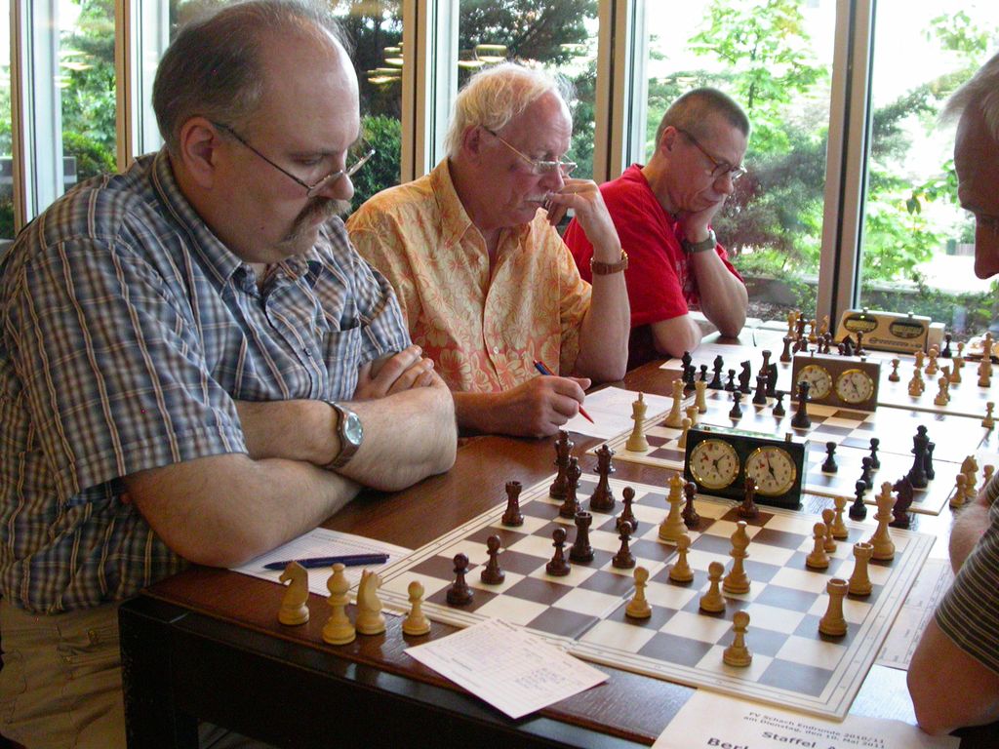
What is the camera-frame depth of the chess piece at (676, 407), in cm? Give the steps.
Edge pixels: (678, 379), (673, 428)
Physical size across the view ≈ 7.9 cm
Apparent size = sqrt((678 - 673)^2 + (428 - 379)^2) = 49 px
Focal length ≈ 1100 px
Depth = focal length * physical size / apparent size = 1100 * 7.9 / 49 = 177.3 cm
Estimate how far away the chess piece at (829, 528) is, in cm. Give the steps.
Edge pixels: (828, 508), (829, 553)
Physical size across the view ≈ 5.0 cm
Apparent size = sqrt((829 - 828)^2 + (553 - 508)^2) = 45 px
Depth = focal length * physical size / apparent size = 1100 * 5.0 / 45 = 122.2 cm
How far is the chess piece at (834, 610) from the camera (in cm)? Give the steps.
Edge pixels: (834, 578), (832, 640)
Physical size across the view ≈ 5.8 cm
Apparent size = sqrt((834 - 832)^2 + (640 - 578)^2) = 62 px
Depth = focal length * physical size / apparent size = 1100 * 5.8 / 62 = 102.9 cm
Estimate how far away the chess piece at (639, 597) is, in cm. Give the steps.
Edge pixels: (638, 566), (638, 622)
Physical size across the view ≈ 5.3 cm
Apparent size = 622 - 566 = 56 px
Depth = focal length * physical size / apparent size = 1100 * 5.3 / 56 = 104.1 cm
